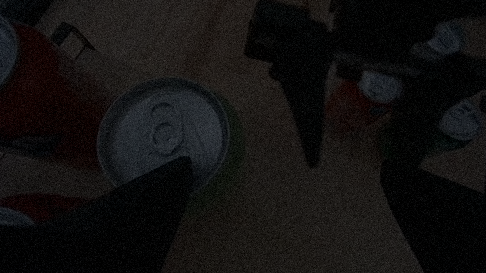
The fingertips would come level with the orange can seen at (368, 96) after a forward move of eighteen centimetres.
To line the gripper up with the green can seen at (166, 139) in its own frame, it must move one centimetre up.
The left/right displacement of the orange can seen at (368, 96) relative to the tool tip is ten centimetres to the right.
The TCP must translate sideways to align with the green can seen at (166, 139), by five centimetres to the left.
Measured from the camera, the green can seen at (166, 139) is eleven centimetres away.
